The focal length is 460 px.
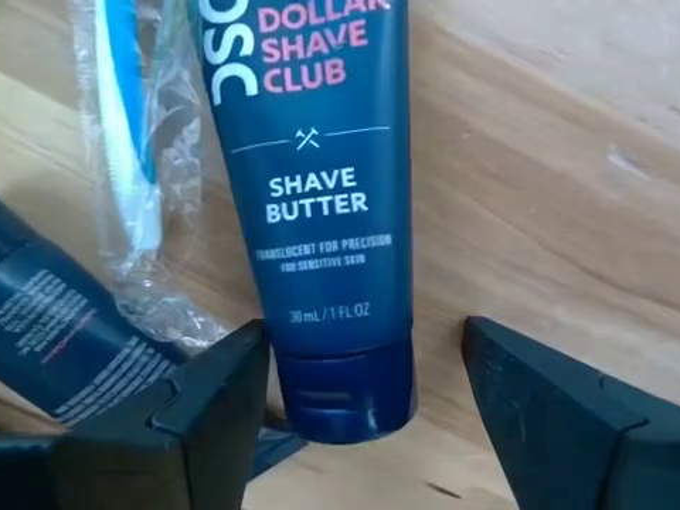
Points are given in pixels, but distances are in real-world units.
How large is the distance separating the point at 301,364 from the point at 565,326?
6.2 centimetres

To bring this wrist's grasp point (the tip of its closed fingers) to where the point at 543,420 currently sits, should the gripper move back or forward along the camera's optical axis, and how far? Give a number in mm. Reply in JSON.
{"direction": "back", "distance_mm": 35}

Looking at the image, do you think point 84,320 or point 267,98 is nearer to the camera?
point 267,98

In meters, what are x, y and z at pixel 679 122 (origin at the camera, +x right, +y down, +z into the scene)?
(0.066, -0.026, 0.090)

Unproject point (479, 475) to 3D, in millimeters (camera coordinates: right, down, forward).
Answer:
(37, 58, 121)

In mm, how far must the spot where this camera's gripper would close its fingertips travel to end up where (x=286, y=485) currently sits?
58

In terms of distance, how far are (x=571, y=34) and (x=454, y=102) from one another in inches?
0.96

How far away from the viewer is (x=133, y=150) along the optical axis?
91 millimetres

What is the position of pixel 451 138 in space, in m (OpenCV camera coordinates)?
(0.023, -0.024, 0.096)

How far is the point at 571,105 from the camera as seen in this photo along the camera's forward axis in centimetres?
9.1

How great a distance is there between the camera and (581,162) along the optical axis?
0.094 metres

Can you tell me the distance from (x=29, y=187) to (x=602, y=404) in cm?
13.0

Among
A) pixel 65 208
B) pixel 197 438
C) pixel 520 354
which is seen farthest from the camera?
pixel 65 208

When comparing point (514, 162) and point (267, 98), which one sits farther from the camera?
point (514, 162)

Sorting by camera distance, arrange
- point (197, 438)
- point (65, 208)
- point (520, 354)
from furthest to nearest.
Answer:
1. point (65, 208)
2. point (520, 354)
3. point (197, 438)

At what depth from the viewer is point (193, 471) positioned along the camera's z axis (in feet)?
0.197

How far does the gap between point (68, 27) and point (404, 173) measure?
0.081 metres

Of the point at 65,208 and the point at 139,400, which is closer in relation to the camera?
the point at 139,400

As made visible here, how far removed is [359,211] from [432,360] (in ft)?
0.168

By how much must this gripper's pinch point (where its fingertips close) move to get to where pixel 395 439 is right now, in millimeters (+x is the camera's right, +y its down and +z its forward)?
(6, 31, 12)

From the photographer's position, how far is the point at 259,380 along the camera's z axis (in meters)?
0.091

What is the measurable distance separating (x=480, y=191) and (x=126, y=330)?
0.084 metres

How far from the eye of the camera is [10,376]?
97 millimetres

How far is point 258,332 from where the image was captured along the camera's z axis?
0.306 feet

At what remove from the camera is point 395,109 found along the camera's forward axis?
7.7 centimetres

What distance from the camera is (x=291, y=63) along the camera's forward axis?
0.073 m

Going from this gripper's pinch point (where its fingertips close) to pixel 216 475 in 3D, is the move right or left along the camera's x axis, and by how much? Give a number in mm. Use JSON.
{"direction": "left", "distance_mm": 28}
